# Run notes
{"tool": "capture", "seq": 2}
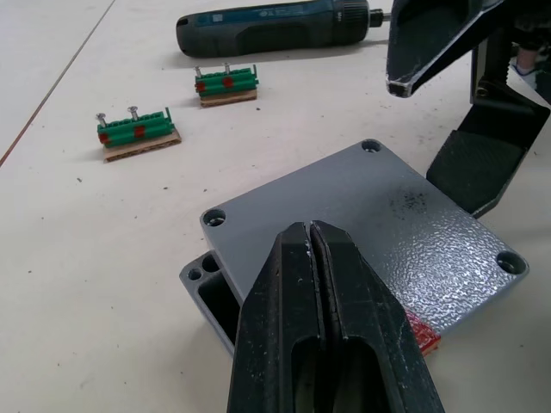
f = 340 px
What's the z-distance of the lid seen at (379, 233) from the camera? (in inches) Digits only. 4
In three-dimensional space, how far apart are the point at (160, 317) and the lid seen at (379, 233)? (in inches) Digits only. 4
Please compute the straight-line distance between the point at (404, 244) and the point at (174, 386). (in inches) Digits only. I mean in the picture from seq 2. 4
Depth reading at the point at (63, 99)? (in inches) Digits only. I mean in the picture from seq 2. 11
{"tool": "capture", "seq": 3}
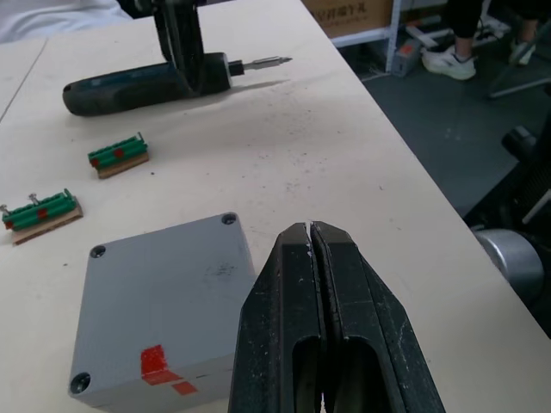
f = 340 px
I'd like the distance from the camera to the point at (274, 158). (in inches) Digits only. 11
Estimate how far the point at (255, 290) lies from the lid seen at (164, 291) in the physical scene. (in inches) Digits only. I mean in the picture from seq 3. 4
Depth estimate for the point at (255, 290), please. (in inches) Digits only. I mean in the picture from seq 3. 3
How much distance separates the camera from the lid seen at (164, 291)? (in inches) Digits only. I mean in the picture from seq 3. 6
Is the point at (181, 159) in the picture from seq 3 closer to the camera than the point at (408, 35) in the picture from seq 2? No.
